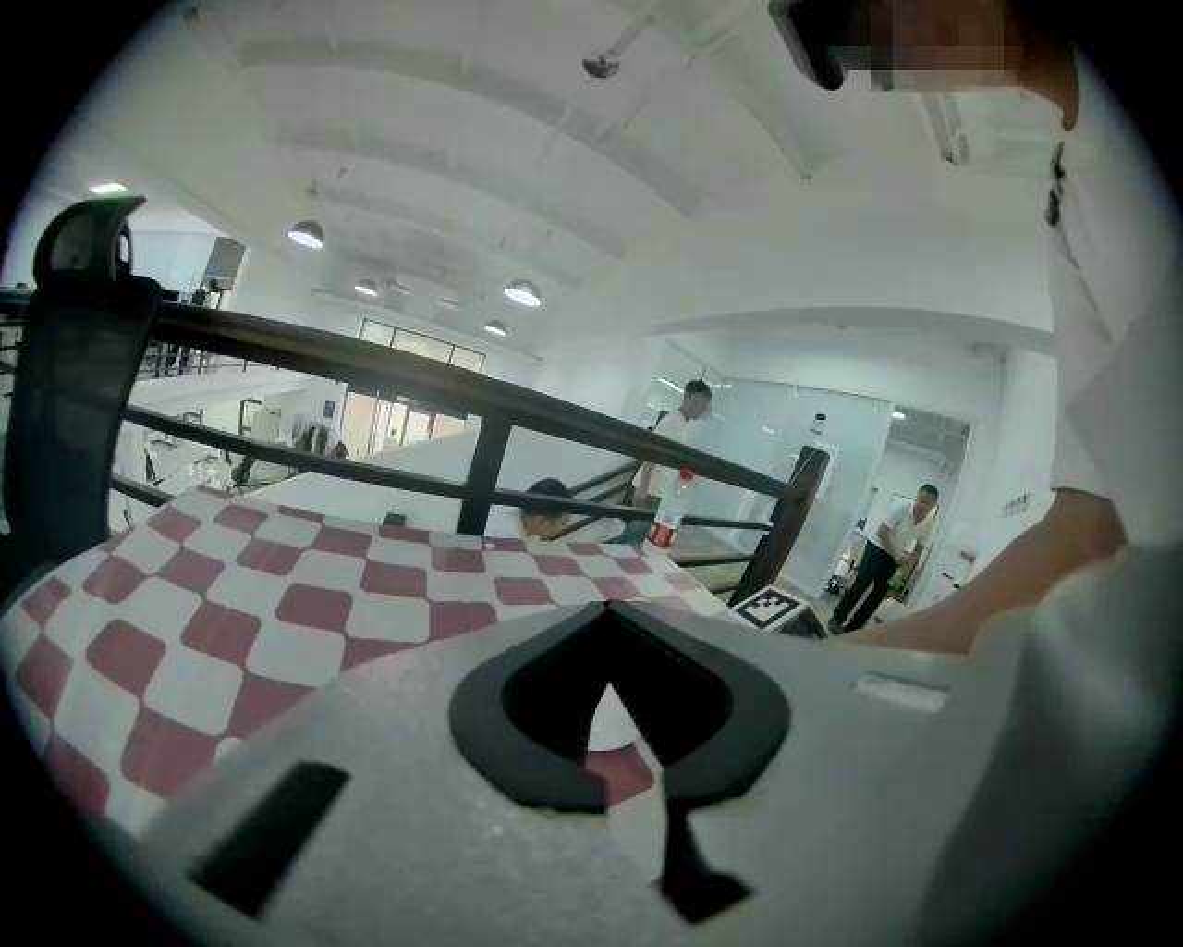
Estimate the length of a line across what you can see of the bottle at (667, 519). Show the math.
Real span ≈ 22.7 cm
Endpoints: (653, 553), (689, 470)
Apparent span = √((689 - 653)² + (553 - 470)²) = 90 px
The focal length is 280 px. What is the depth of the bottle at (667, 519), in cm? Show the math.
Depth = focal length × real span / apparent span = 280 × 22.7 / 90 = 70.6 cm
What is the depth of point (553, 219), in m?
3.156
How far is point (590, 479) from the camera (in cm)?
250.9
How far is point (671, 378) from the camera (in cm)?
416.3
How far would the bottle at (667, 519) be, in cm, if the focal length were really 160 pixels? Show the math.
Depth = focal length × real span / apparent span = 160 × 22.7 / 90 = 40.4 cm
